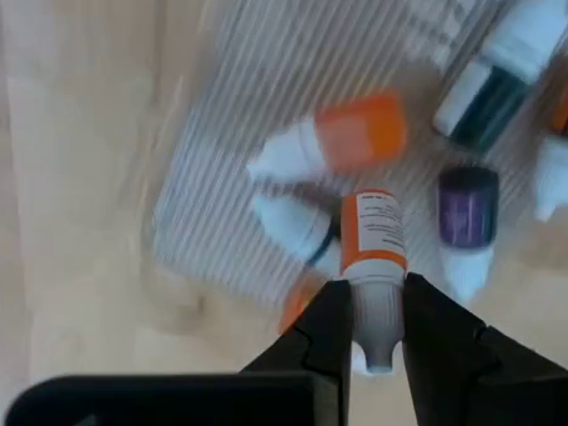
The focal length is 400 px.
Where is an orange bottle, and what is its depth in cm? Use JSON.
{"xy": [346, 139], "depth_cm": 11.3}
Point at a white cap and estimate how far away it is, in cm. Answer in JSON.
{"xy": [290, 161], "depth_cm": 11.8}
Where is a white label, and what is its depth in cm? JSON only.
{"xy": [378, 206], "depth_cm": 11.2}
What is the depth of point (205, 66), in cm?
11.3
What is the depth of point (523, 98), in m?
0.102
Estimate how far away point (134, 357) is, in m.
0.168
